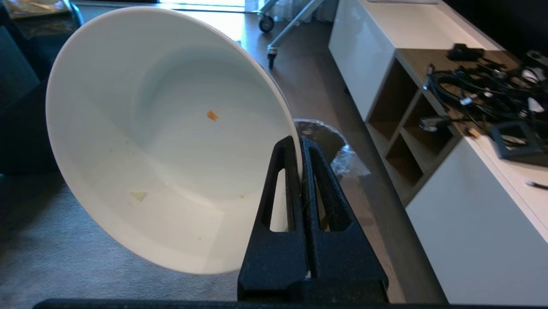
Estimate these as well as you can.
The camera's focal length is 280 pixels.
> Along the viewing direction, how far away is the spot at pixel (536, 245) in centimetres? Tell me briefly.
Approximately 45.0 cm.
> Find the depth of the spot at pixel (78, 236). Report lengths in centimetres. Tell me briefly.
79.2 cm, roughly.
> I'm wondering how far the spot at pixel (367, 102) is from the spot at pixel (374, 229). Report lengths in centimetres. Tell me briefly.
About 46.9 cm.
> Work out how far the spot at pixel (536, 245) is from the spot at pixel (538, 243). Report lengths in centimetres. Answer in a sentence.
They're about 0.5 cm apart.
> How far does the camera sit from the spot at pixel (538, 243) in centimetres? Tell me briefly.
Looks like 44.7 cm.
